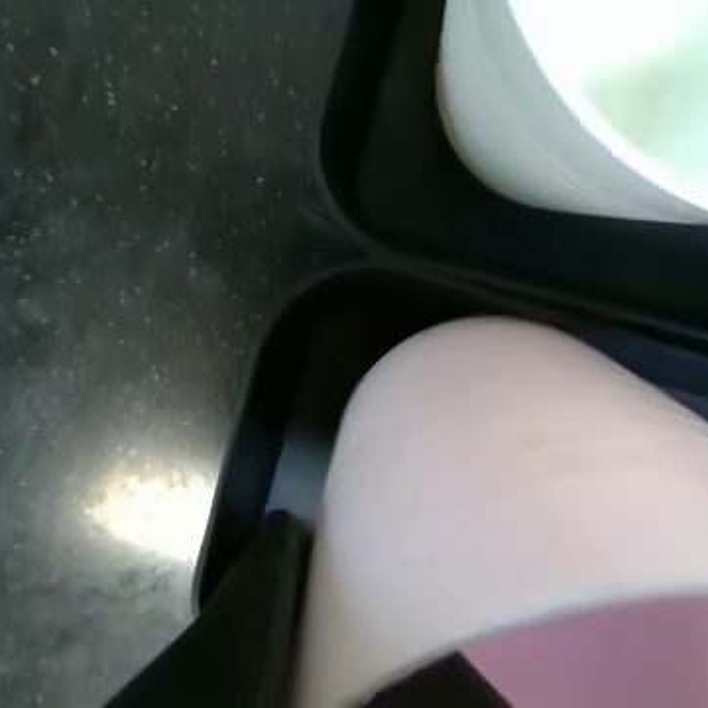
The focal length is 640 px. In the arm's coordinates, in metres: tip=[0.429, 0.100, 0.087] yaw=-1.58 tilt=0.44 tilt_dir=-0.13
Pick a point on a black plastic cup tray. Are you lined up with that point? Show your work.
Black plastic cup tray: pixel (268, 443)
Going straight down, the gripper lands at: (286, 493)
Offset right in the picture ≈ -0.004 m
Offset up in the picture ≈ 0.013 m
Picture right, in the arm's axes = (cos(yaw), sin(yaw)) = (cos(-1.58), sin(-1.58)) = (-0.009, -1.000)
Picture up, in the arm's axes = (-sin(yaw), cos(yaw)) = (1.000, -0.009)
Move = offset right × picture right + offset up × picture up = -0.004 × (-0.009, -1.000) + 0.013 × (1.000, -0.009) = (0.013, 0.004) m
Target = tip + move = (0.429, 0.100) + (0.013, 0.004) = (0.442, 0.104) m
Length of the move = √(0.013² + 0.004²) = 0.014 m
Lined up (within 0.02 m)? 0.014 < 0.02, so yes
